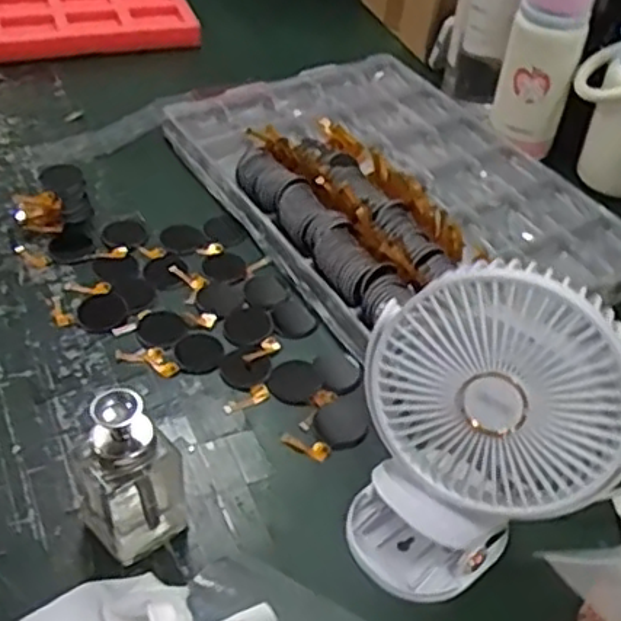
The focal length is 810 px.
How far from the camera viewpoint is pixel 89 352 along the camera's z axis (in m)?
0.661

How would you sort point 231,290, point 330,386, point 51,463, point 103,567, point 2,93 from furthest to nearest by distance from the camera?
point 2,93
point 231,290
point 330,386
point 51,463
point 103,567

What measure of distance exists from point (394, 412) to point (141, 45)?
755 millimetres

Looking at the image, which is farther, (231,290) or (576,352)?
(231,290)

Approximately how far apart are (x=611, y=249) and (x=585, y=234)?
29mm

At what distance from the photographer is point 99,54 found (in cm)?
106.8

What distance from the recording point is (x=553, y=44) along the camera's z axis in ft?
2.709

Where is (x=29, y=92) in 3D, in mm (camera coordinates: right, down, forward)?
(-337, -261, 997)

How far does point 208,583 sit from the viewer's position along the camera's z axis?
0.514 m

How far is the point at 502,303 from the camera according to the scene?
1.456ft

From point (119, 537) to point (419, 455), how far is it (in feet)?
0.638

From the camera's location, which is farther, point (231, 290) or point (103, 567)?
point (231, 290)

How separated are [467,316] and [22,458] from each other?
0.332m

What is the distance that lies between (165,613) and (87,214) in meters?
0.459

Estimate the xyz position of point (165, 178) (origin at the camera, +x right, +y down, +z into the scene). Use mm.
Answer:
(-155, -140, 878)

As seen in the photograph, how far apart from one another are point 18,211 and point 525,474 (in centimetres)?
53.9

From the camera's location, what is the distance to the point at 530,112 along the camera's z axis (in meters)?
0.870

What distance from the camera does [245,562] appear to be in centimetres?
52.6

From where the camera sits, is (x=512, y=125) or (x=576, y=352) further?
(x=512, y=125)

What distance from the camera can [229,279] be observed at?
73.5 cm

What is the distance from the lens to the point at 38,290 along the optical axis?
2.342ft

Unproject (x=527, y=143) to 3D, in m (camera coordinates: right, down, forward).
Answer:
(0.239, -0.183, 0.899)

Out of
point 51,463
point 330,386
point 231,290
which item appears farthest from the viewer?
point 231,290
